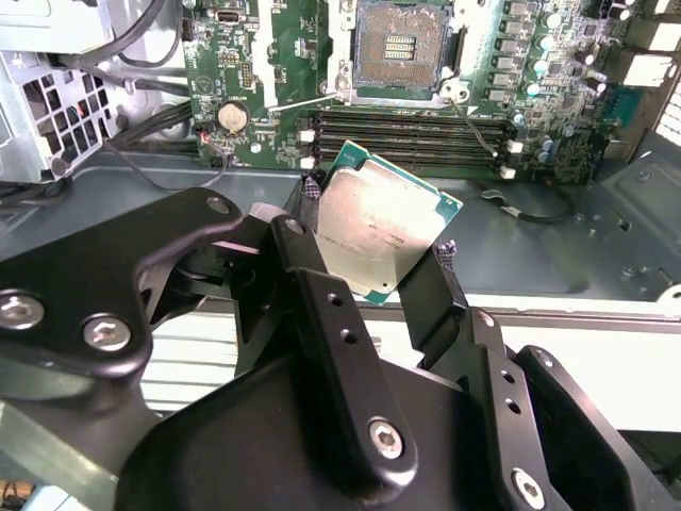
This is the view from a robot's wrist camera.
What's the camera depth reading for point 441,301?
About 13.8 cm.

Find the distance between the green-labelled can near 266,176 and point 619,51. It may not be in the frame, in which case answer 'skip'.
skip

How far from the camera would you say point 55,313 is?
About 6.1 cm.

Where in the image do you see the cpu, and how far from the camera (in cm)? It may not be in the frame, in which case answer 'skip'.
371,230, 15.0 cm

